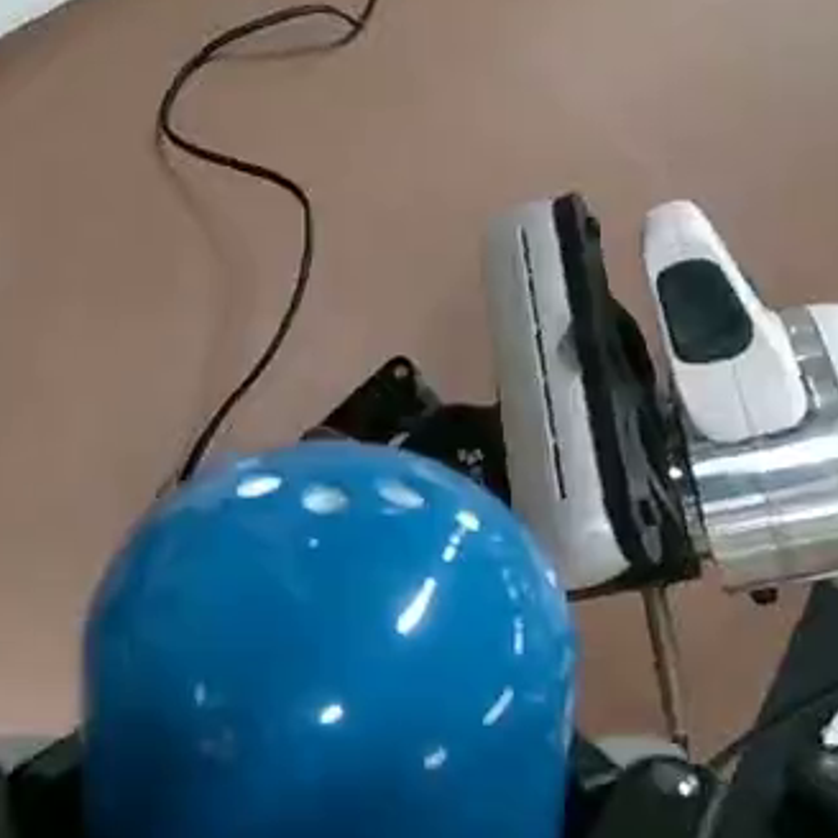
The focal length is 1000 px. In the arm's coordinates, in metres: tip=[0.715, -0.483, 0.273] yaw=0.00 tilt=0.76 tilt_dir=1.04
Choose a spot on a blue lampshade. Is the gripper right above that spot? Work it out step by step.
Blue lampshade: at (328, 657)
Going straight down, the gripper lands at: (353, 670)
Offset right in the image: about -0.024 m
Offset up in the image: about -0.010 m
Image right, in the arm's axes = (cos(yaw), sin(yaw)) = (cos(0.00), sin(0.00)) = (1.000, 0.000)
Image up, in the arm's axes = (-sin(yaw), cos(yaw)) = (0.000, 1.000)
Move = offset right * image right + offset up * image up = -0.024 * (1.000, 0.000) + (-0.010) * (0.000, 1.000) = (-0.024, -0.010) m
Goal = tip + move = (0.715, -0.483) + (-0.024, -0.010) = (0.691, -0.493) m
Length of the move = sqrt((-0.024)^2 + (-0.010)^2) = 0.026 m
Lined up (within 0.02 m)? 0.026 >= 0.02, so no
